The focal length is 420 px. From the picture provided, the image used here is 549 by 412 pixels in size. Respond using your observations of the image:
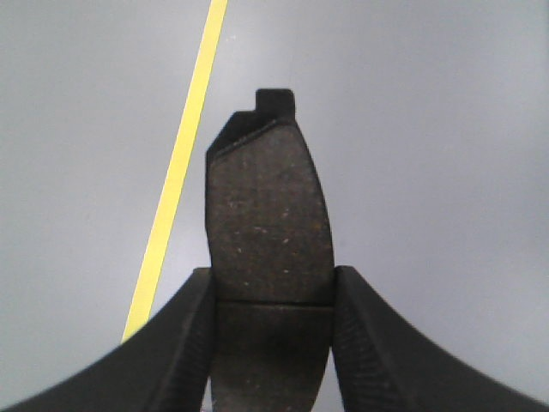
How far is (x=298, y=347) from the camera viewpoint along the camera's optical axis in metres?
0.120

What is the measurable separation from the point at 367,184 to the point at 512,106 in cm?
44.4

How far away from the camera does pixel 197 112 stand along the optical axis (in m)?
1.299

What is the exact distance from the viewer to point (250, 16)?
1402mm

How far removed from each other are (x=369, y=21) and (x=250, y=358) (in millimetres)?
1361

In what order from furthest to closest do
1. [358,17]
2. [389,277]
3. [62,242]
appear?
[358,17]
[62,242]
[389,277]

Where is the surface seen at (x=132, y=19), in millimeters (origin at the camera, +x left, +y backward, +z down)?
(476, -1461, -583)

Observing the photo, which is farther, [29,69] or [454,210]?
[29,69]

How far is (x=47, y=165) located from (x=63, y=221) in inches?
7.73

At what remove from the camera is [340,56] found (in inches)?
50.92

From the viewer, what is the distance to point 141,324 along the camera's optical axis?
1.096 meters

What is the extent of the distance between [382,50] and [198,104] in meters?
0.575

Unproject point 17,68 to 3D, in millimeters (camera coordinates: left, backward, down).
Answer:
(860, -1454, -414)

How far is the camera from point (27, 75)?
143.7 cm

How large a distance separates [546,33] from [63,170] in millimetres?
1459

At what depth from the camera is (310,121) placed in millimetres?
1232

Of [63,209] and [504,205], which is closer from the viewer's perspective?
[504,205]

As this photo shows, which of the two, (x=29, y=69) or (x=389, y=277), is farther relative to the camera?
(x=29, y=69)

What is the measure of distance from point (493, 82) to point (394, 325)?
129.2 cm

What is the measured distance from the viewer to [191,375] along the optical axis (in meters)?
0.085

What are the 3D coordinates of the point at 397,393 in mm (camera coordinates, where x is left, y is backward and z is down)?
(-19, -64, 30)

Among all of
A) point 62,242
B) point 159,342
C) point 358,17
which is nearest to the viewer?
point 159,342

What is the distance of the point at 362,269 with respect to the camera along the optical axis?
1.069 metres
